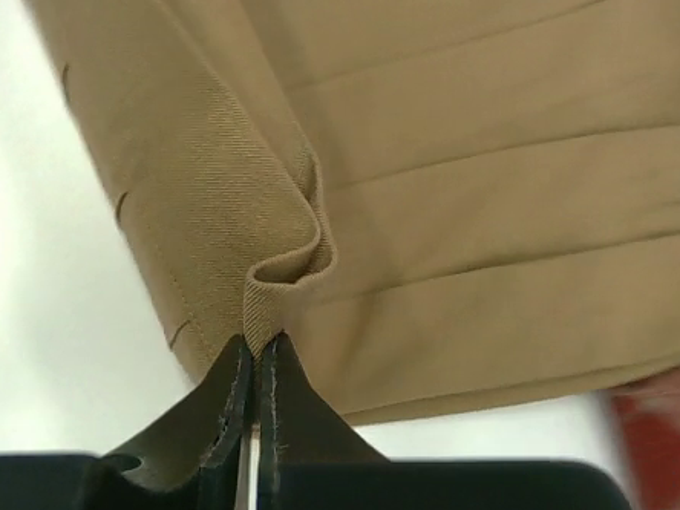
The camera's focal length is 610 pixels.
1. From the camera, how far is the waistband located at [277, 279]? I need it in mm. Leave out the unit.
161
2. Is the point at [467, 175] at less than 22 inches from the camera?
Yes
